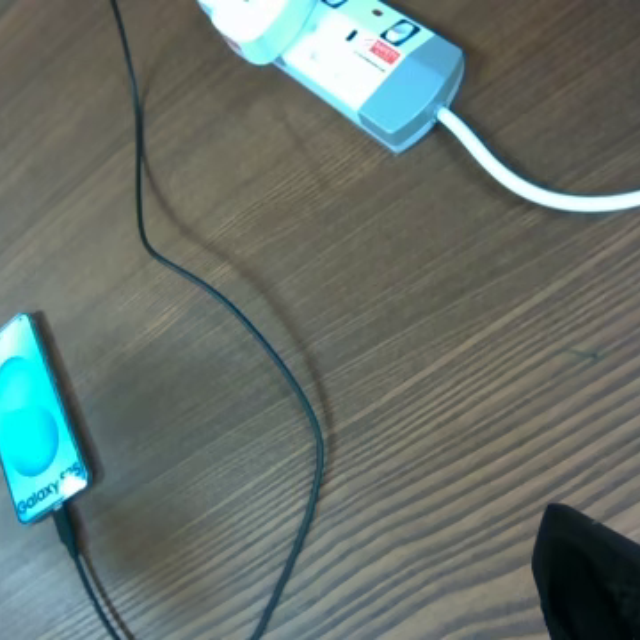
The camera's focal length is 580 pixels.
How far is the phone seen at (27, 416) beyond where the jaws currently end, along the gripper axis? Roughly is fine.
Looking down the gripper's axis, the fingertips are behind the phone seen at (27, 416) by 28 cm.

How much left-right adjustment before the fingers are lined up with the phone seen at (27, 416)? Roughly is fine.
Compared with the fingertips, the phone seen at (27, 416) sits off to the side by 17 cm to the left.

